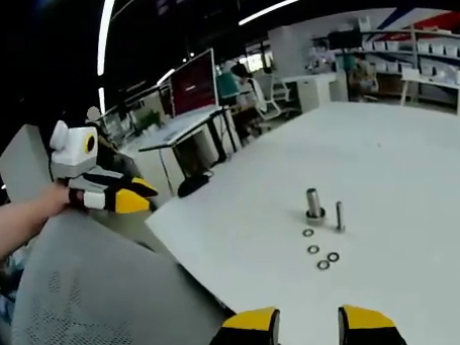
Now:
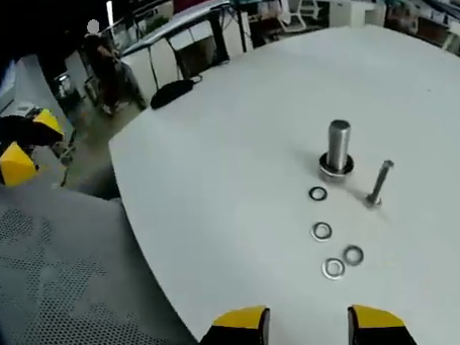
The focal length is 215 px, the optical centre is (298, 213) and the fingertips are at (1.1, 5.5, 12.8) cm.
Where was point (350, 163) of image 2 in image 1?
[323, 211]
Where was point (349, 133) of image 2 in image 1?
[317, 194]
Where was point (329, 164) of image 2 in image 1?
[311, 215]
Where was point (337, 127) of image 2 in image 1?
[310, 193]
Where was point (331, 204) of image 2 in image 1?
[316, 236]
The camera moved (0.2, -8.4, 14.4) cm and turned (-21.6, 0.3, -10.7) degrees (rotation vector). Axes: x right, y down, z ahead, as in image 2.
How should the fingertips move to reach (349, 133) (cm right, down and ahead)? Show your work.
Same point in image 1: (317, 194)
Lens distortion: too large to triangulate
Depth by eye: about 17.6 cm
Right of the camera: about 4.5 cm
Down from the camera: about -7.1 cm
From the fingertips = (right, down, depth) - fingertips = (4.5, -7.1, 17.6) - (1.1, 5.5, 12.8) = (3.4, -12.6, 4.8) cm
Is that point where the fingertips would close? no
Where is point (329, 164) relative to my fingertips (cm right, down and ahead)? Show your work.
Same point in image 1: (311, 215)
Lens distortion: small
Without the rotation = (311, 215) rotated by (21.6, -0.3, 10.7) degrees = (318, 133)
Disparity in y = 133 - 164 = -31 px
Pixels from centre = 133 - 213 = -80 px
Depth = (focal length * move down - pixels from centre * move ahead) / disparity = (215 * (-8.4) - (-80) * 14.4) / (-31) = (-1806 - (-1152)) / (-31) = -654 / (-31) = 21.1 cm
Right of the camera = (x - centre x) * depth / focal length = (329 - 298) * 21.1 / 215 = 3.0 cm
Down from the camera = (y - centre y) * depth / focal length = (164 - 213) * 21.1 / 215 = -4.8 cm
From the fingertips = (right, down, depth) - fingertips = (3.0, -4.8, 21.1) - (1.1, 5.5, 12.8) = (1.9, -10.3, 8.3) cm
Is that point where the fingertips would close? no
